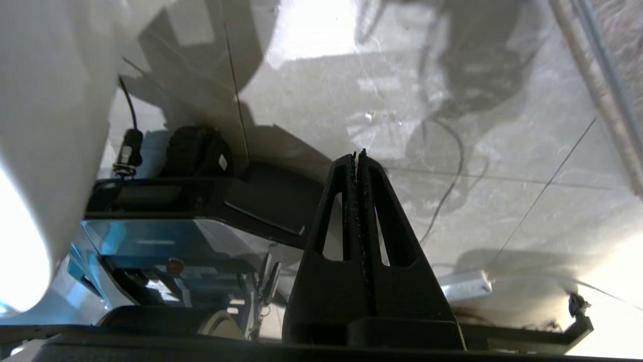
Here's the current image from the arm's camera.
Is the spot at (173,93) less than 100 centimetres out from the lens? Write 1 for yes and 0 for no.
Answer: 1
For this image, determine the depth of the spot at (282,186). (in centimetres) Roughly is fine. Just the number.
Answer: 61
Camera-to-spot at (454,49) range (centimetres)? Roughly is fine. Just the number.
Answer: 46
